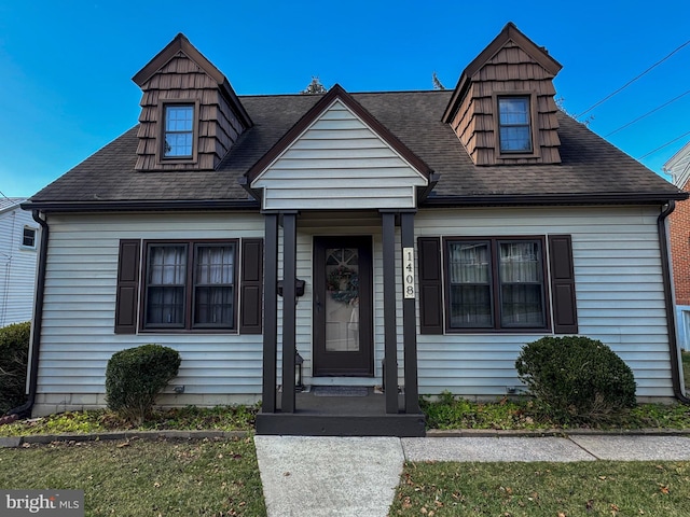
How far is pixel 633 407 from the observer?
4293 mm

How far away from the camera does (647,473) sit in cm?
328

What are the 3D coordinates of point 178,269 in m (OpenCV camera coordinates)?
(-2.60, 0.18, 5.57)

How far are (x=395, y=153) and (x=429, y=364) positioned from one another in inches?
121

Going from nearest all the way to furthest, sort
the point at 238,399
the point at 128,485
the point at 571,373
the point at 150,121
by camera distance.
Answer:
the point at 128,485 < the point at 571,373 < the point at 238,399 < the point at 150,121

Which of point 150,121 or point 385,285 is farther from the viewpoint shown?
point 150,121

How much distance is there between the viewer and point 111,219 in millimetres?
5582

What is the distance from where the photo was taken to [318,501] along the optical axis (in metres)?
2.92

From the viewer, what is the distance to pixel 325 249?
5.83m

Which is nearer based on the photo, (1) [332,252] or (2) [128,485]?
(2) [128,485]

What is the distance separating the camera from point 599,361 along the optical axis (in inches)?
164

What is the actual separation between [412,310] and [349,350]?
5.60 ft

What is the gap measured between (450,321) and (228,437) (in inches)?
133

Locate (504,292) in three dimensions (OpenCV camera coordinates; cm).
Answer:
(240, 51, 540)

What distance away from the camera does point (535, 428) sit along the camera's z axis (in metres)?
4.35

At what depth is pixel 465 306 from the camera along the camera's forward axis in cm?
542

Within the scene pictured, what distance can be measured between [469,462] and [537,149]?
16.3 ft

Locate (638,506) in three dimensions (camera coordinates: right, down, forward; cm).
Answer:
(227, 192, 276)

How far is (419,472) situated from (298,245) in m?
3.59

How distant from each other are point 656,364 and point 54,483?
24.3 feet

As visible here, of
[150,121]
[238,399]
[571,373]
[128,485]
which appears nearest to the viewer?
[128,485]

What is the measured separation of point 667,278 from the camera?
5203mm

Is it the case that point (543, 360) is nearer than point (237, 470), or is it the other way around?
point (237, 470)
